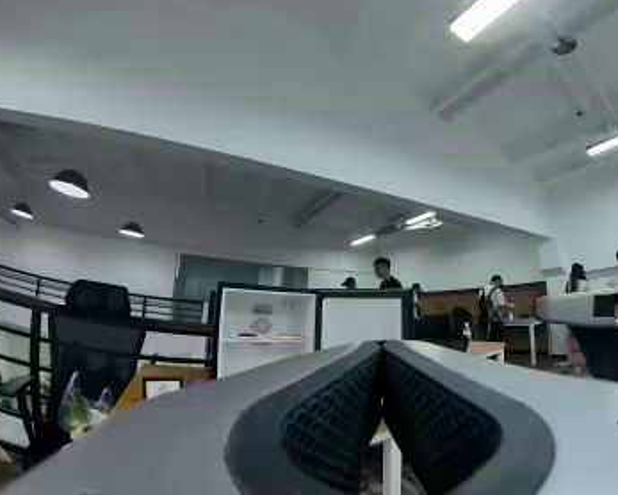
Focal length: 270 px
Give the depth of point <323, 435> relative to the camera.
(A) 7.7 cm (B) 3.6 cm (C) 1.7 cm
A
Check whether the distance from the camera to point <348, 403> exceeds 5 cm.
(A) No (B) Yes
B
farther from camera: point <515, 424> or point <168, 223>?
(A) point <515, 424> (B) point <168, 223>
B
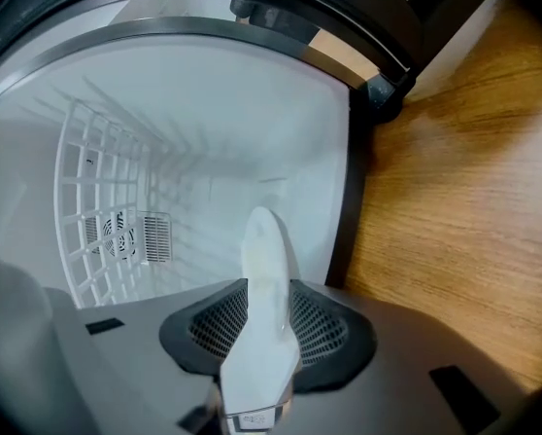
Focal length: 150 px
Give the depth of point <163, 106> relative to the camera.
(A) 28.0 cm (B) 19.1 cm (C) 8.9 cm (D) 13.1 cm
C
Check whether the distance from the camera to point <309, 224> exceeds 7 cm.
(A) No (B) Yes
B
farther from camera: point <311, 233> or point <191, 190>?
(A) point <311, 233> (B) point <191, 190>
B
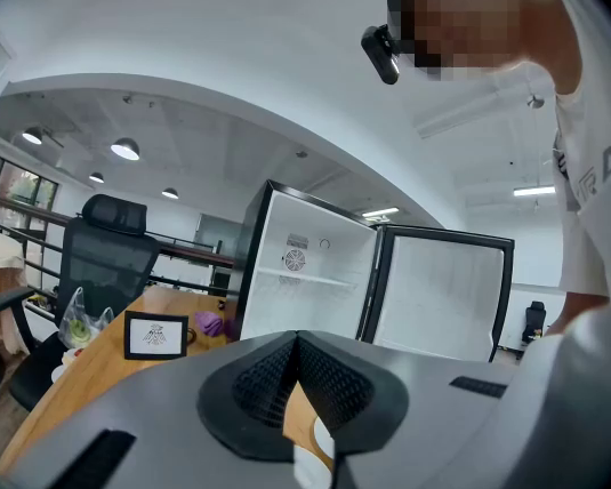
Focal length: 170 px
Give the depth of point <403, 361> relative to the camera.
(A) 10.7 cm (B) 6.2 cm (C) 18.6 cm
B
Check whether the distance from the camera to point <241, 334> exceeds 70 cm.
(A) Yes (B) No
B
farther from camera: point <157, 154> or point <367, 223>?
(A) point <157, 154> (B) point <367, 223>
A
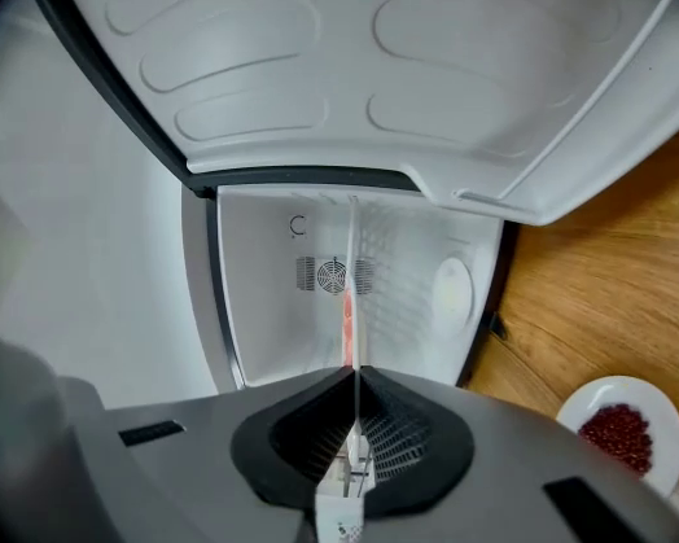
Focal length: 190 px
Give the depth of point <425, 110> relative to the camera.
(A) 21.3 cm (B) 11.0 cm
B
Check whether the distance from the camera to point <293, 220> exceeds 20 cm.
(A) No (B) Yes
B
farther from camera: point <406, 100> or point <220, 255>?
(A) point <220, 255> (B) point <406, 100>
A
